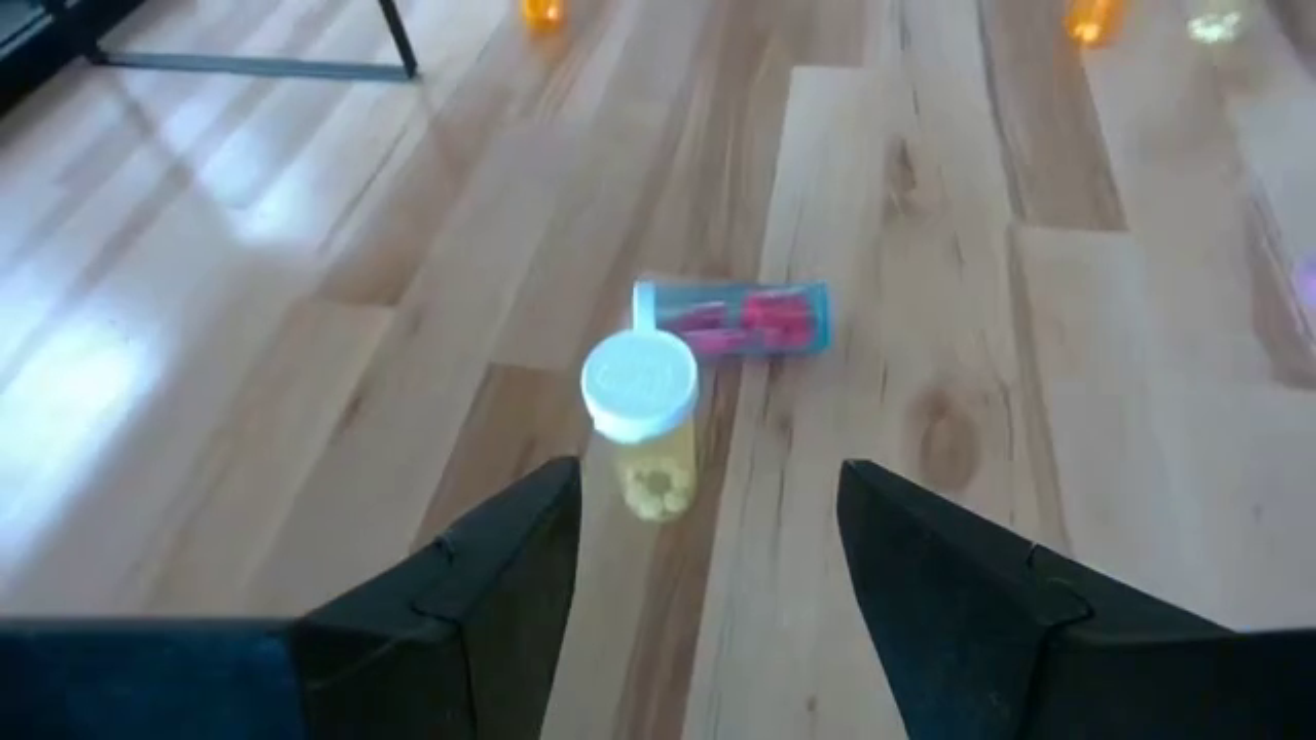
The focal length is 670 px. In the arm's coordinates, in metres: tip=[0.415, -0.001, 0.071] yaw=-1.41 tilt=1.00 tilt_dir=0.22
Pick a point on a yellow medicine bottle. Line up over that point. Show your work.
Yellow medicine bottle: pixel (642, 371)
Where the gripper would land: (729, 640)
Offset right in the picture: about -0.016 m
Offset up in the picture: about 0.042 m
Picture right, in the arm's axes = (cos(yaw), sin(yaw)) = (cos(-1.41), sin(-1.41)) = (0.160, -0.987)
Picture up, in the arm's axes = (-sin(yaw), cos(yaw)) = (0.987, 0.160)
Move = offset right * picture right + offset up * picture up = -0.016 * (0.160, -0.987) + 0.042 * (0.987, 0.160) = (0.039, 0.023) m
New position = tip + move = (0.415, -0.001) + (0.039, 0.023) = (0.454, 0.022) m
Length of the move = sqrt(0.039^2 + 0.023^2) = 0.045 m
Lined up before the move (within 0.02 m)? 0.045 >= 0.02, so no
